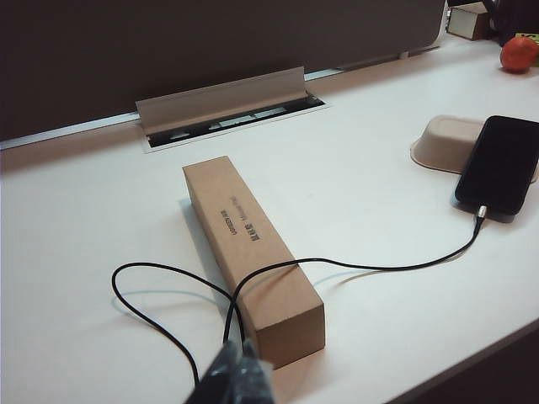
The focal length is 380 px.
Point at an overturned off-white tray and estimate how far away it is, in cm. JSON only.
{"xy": [446, 143], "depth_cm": 58.9}
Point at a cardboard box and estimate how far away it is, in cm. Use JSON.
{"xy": [250, 251], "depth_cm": 39.3}
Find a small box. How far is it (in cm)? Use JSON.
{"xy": [469, 20], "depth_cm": 109.1}
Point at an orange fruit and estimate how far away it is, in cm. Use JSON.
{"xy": [520, 52], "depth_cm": 85.7}
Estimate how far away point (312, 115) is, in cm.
78.1
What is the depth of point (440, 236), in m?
0.490
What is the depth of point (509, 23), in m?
1.008
